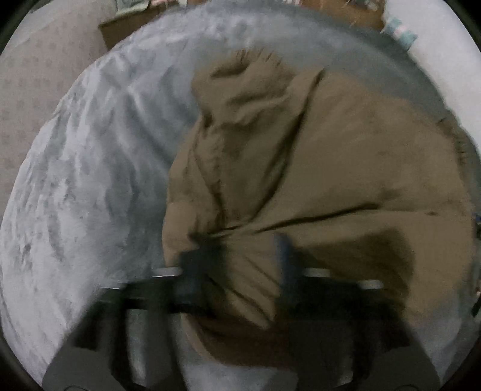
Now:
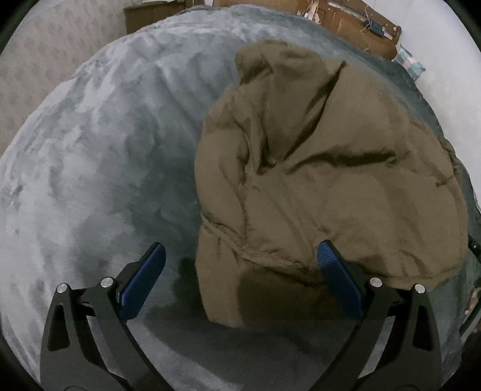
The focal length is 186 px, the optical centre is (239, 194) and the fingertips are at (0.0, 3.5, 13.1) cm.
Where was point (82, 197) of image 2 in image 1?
[81, 259]
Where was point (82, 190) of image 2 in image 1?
[79, 252]
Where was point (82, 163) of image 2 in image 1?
[73, 224]
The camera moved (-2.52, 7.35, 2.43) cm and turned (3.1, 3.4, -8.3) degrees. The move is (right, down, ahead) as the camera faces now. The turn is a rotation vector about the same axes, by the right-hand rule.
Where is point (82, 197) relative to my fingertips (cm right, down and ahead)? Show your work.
Same point in image 1: (81, 259)
Lens distortion: too large to triangulate
Depth by eye ≈ 14.2 cm
Right of the camera ≈ -16.5 cm
Down from the camera ≈ 0.4 cm
Offset = (right, down, depth) − fingertips = (-16.5, 0.4, 14.2) − (0.0, 3.5, 13.1) = (-16.5, -3.1, 1.1) cm
Between the fingers? no
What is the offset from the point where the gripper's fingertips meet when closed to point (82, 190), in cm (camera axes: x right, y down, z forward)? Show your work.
Same point in image 1: (79, 252)
Lens distortion: too large to triangulate
Depth by eye ≈ 14.5 cm
Right of the camera ≈ -16.8 cm
Down from the camera ≈ -0.4 cm
Offset = (right, down, depth) − fingertips = (-16.8, -0.4, 14.5) − (0.0, 3.5, 13.1) = (-16.8, -3.9, 1.4) cm
Between the fingers? no
